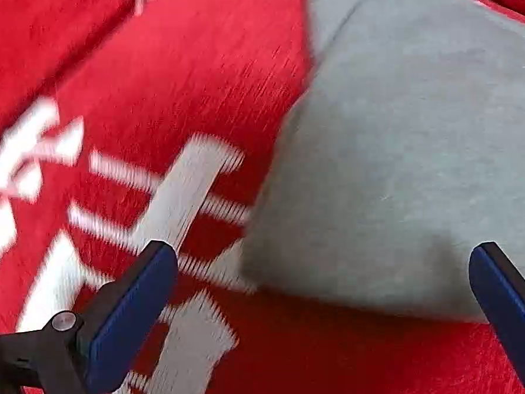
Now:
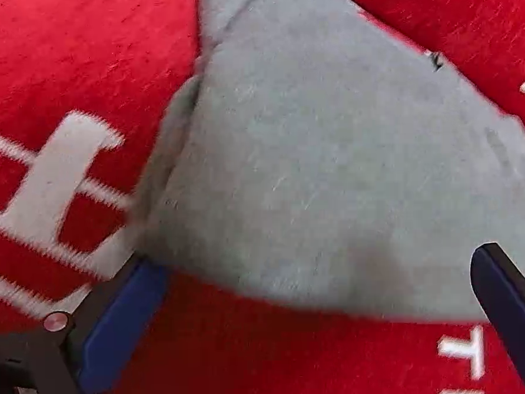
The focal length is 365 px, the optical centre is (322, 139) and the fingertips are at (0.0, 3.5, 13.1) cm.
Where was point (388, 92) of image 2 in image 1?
[501, 80]
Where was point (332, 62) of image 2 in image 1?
[441, 57]
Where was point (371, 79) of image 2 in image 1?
[483, 70]
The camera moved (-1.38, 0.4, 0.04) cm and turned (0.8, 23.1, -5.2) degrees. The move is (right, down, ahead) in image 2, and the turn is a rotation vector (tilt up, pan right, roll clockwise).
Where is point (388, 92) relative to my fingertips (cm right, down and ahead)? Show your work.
In image 1: (501, 80)
Lens distortion: too large to triangulate
Depth by eye ≈ 22.1 cm
Right of the camera = (x − centre x) × depth / focal length = (388 − 322) × 22.1 / 365 = 4.0 cm
Down from the camera = (y − centre y) × depth / focal length = (92 − 139) × 22.1 / 365 = -2.8 cm
From the fingertips = (right, down, depth) − fingertips = (4.0, -2.8, 22.1) − (0.0, 3.5, 13.1) = (4.0, -6.3, 9.0) cm
Would the fingertips close on that exact spot? no
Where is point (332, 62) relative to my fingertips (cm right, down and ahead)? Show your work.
In image 1: (441, 57)
Lens distortion: too large to triangulate
Depth by eye ≈ 19.8 cm
Right of the camera = (x − centre x) × depth / focal length = (332 − 322) × 19.8 / 365 = 0.5 cm
Down from the camera = (y − centre y) × depth / focal length = (62 − 139) × 19.8 / 365 = -4.2 cm
From the fingertips = (right, down, depth) − fingertips = (0.5, -4.2, 19.8) − (0.0, 3.5, 13.1) = (0.5, -7.7, 6.7) cm
Would the fingertips close on that exact spot? no
